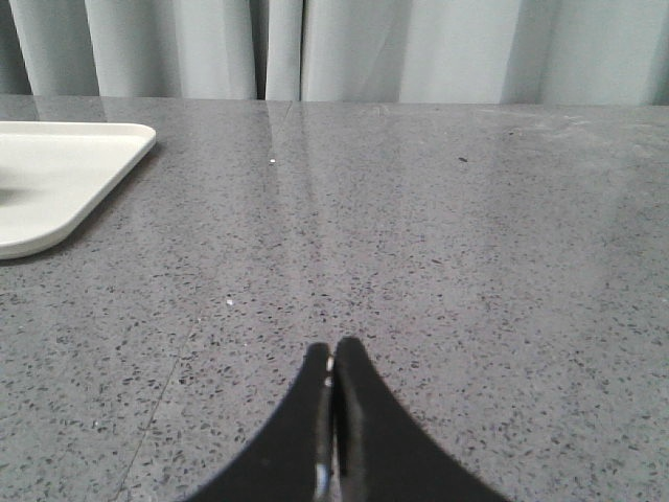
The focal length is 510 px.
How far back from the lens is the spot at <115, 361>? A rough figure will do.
Approximately 219 mm

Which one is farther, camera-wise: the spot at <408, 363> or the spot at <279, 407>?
The spot at <408, 363>

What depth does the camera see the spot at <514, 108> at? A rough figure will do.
Approximately 578 mm

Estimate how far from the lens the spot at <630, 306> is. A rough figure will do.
Approximately 256 mm

